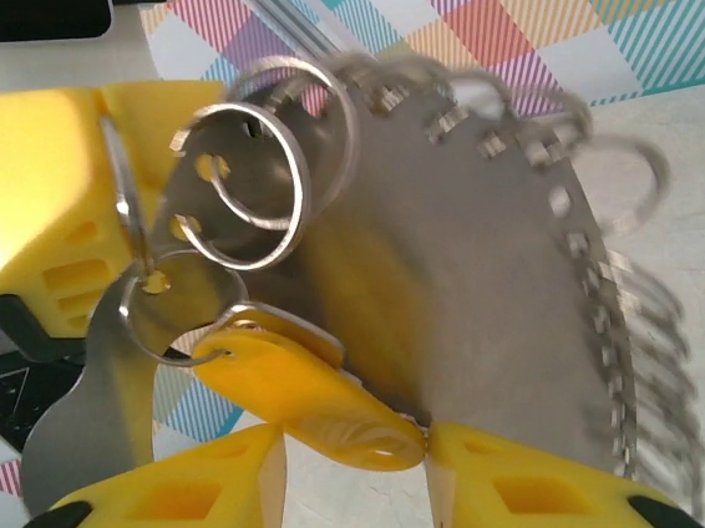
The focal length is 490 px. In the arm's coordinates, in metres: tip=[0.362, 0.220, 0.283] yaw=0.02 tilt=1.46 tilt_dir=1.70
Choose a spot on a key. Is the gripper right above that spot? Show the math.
Key: pixel (315, 399)
Where the gripper would land: (354, 447)
Gap right in the image: about 0.006 m (as if seen from straight overhead; perspective puts the point's pixel left of the landing spot)
Gap up in the image: about 0.000 m
Image right, in the arm's axes = (cos(yaw), sin(yaw)) = (cos(0.02), sin(0.02)) = (1.000, 0.020)
Image up, in the arm's axes = (-sin(yaw), cos(yaw)) = (-0.020, 1.000)
Move = gap right * image right + gap up * image up = 0.006 * (1.000, 0.020) + 0.000 * (-0.020, 1.000) = (0.006, 0.000) m
Target = tip + move = (0.362, 0.220) + (0.006, 0.000) = (0.368, 0.220) m
Length of the move = sqrt(0.006^2 + 0.000^2) = 0.006 m
Lined up (within 0.02 m)? 0.006 < 0.02, so yes
